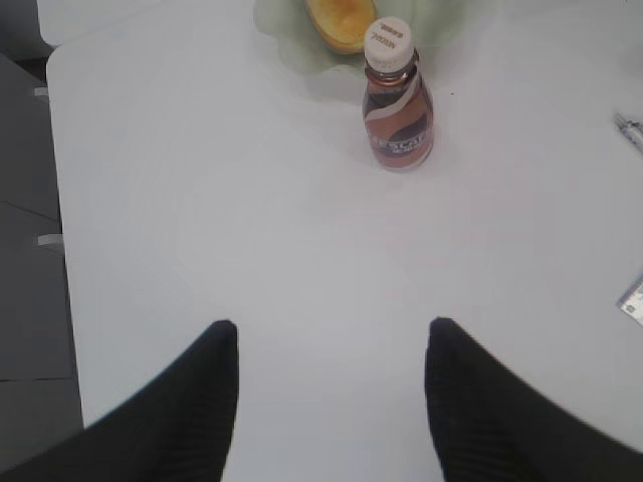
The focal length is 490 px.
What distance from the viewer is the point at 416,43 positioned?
19.40 inches

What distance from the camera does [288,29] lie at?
1.600 ft

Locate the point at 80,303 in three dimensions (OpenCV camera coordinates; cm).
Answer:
(-24.4, 8.1, 50.4)

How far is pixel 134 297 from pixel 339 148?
25.1cm

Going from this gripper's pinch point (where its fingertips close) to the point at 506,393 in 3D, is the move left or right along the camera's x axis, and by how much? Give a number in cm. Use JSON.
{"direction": "right", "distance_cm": 2.9}

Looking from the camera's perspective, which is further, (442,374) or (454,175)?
(454,175)

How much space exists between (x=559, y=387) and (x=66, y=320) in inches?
48.50

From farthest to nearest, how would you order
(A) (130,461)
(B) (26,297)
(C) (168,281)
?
(B) (26,297), (C) (168,281), (A) (130,461)

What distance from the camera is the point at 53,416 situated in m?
1.17

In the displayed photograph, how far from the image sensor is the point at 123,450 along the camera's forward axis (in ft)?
0.22

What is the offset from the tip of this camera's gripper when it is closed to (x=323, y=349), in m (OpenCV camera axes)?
(-0.002, 0.080, 0.317)

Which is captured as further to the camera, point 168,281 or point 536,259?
point 168,281

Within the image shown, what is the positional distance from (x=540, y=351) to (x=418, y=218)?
14.7 cm

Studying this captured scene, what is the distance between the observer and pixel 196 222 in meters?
0.50

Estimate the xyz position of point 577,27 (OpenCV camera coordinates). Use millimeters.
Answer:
(238, -184, 466)

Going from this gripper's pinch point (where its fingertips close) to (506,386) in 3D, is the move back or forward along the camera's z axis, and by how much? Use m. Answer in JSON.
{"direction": "back", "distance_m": 0.034}

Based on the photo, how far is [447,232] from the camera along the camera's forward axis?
440 millimetres

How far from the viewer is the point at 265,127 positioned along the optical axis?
0.51m

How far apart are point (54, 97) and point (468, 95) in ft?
1.53

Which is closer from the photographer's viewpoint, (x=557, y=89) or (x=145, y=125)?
(x=557, y=89)

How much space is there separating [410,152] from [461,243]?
9.3cm

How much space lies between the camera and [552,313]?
1.328 ft

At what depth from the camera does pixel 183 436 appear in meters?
0.08

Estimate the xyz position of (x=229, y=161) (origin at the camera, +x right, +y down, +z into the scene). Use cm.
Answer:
(-9.6, -6.5, 50.9)

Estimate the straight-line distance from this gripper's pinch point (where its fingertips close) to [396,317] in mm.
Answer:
320

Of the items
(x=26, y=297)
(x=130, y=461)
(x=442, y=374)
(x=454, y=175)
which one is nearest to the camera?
(x=130, y=461)

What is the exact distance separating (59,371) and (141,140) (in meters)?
0.92
